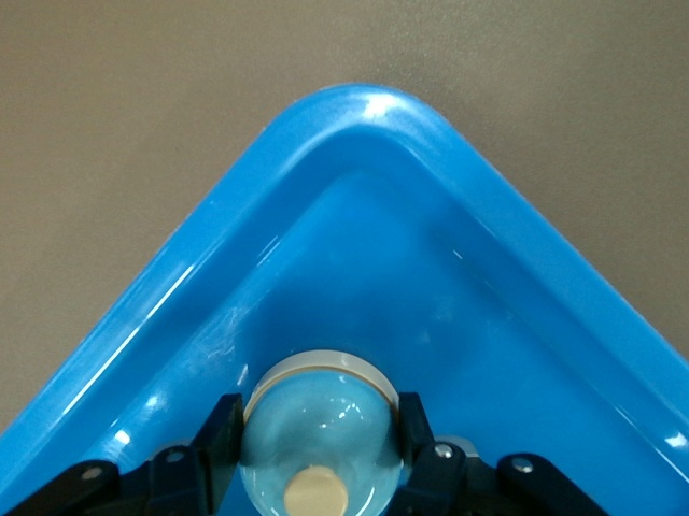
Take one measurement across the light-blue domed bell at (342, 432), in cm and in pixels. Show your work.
Physical size ≈ 4.9 cm
Edge pixels: (243, 432), (398, 432)
Size in the image = 398 − 243 = 155 px
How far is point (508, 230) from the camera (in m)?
0.11
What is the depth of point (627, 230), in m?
0.15
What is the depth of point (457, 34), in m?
0.14
